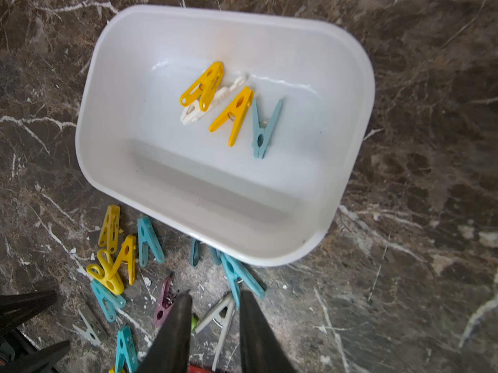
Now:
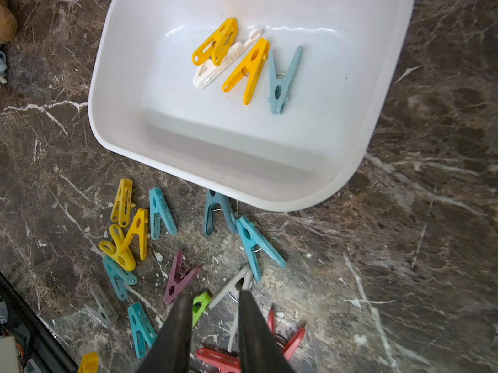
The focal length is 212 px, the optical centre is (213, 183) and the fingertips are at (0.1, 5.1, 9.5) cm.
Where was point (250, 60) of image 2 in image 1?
[236, 106]
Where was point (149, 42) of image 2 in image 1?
[136, 73]
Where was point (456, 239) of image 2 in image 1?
[403, 280]
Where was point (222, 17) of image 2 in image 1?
[209, 58]
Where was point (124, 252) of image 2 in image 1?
[113, 277]
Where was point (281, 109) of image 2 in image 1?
[263, 155]
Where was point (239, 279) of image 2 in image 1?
[223, 307]
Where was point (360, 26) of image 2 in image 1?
[333, 91]
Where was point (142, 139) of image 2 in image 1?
[129, 168]
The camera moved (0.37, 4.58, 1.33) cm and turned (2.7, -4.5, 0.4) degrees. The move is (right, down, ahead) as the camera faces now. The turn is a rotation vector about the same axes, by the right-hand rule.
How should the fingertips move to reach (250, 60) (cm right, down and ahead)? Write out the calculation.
Same point in image 1: (236, 106)
Lens distortion: small
Corrected for the turn = (236, 106) rotated by (-2.7, 4.5, -0.4) degrees = (252, 116)
Disparity in y = 116 - 60 = 56 px
Pixels from centre = 116 - 183 = -67 px
Depth = (focal length * move down - pixels from centre * move ahead) / disparity = (212 * 4.58 - (-67) * 1.33) / 56 = (970.96 - (-89.11)) / 56 = 1060.07 / 56 = 18.9 cm
Right of the camera: about 3.3 cm
Down from the camera: about -10.3 cm
Offset = (right, down, depth) - fingertips = (3.3, -10.3, 18.9) - (0.1, 5.1, 9.5) = (3.2, -15.4, 9.4) cm
Between the fingers? no
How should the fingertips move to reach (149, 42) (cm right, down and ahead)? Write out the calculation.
Same point in image 1: (136, 73)
Lens distortion: small
Corrected for the turn = (136, 73) rotated by (-2.7, 4.5, -0.4) degrees = (155, 88)
Disparity in y = 88 - 42 = 46 px
Pixels from centre = 88 - 183 = -95 px
Depth = (focal length * move down - pixels from centre * move ahead) / disparity = (212 * 4.58 - (-95) * 1.33) / 46 = (970.96 - (-126.35)) / 46 = 1097.31 / 46 = 23.9 cm
Right of the camera: about -7.3 cm
Down from the camera: about -14.9 cm
Offset = (right, down, depth) - fingertips = (-7.3, -14.9, 23.9) - (0.1, 5.1, 9.5) = (-7.4, -20.0, 14.4) cm
Between the fingers? no
